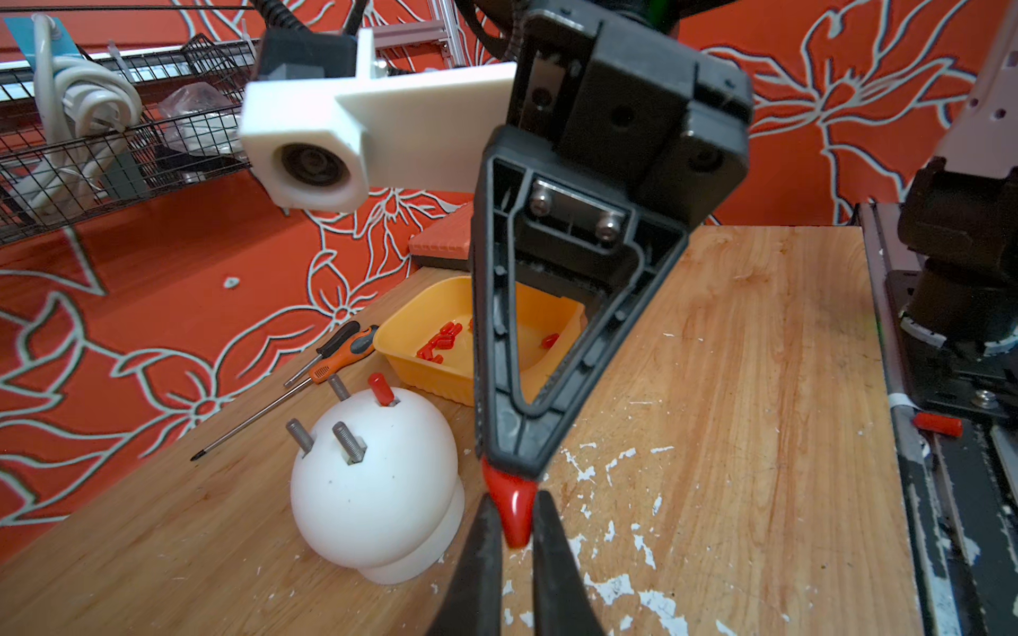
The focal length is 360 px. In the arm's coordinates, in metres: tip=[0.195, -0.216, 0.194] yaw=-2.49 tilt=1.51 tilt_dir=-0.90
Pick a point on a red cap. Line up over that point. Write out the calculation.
Red cap: at (514, 491)
Spot straight below the gripper: (515, 509)
Offset right in the picture ≈ 0.002 m
Offset up in the picture ≈ -0.002 m
Picture right, in the arm's axes = (cos(yaw), sin(yaw)) = (cos(-2.49), sin(-2.49)) = (-0.795, -0.606)
Picture up, in the arm's axes = (-sin(yaw), cos(yaw)) = (0.606, -0.795)
Move = offset right · picture right + offset up · picture up = 0.002 · (-0.795, -0.606) + (-0.002) · (0.606, -0.795) = (-0.003, 0.000) m
Target = tip + move = (0.195, -0.216) + (-0.003, 0.000) = (0.192, -0.216) m
Distance to move = √((-0.003)² + 0.000²) = 0.003 m
Lined up before the move (within 0.02 m)? 0.003 < 0.02, so yes
